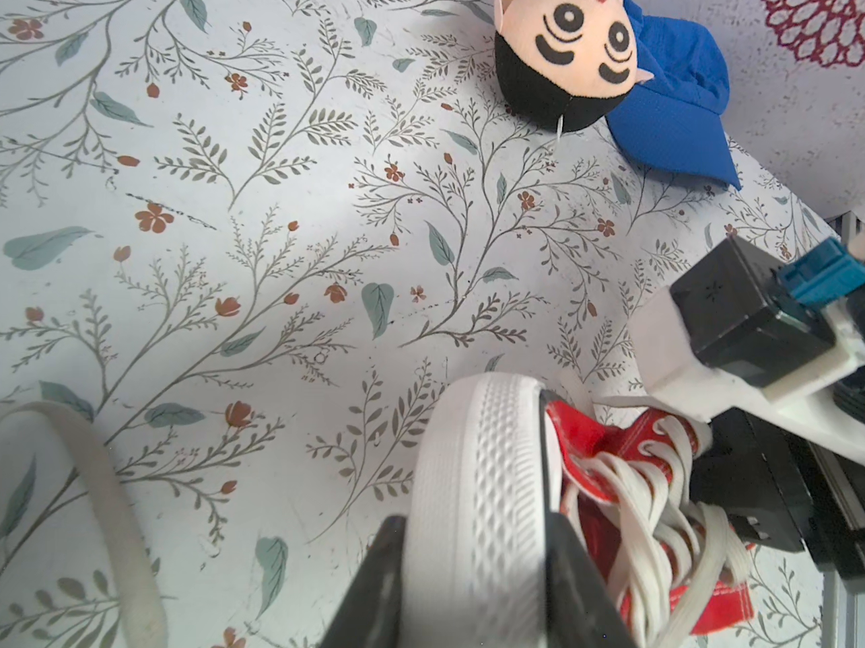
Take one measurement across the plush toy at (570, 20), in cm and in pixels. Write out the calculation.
Physical span ≈ 10.6 cm
Edge pixels: (495, 46), (623, 2)
Span in the image = sqrt((623 - 495)^2 + (46 - 2)^2) = 135 px
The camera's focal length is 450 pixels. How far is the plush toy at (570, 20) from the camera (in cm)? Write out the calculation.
Depth = focal length * physical span / span in the image = 450 * 10.6 / 135 = 35.3 cm
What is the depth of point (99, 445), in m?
0.190
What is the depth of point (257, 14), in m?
0.321
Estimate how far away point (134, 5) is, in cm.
28.6
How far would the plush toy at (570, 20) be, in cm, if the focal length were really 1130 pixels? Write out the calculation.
Depth = focal length * physical span / span in the image = 1130 * 10.6 / 135 = 88.7 cm
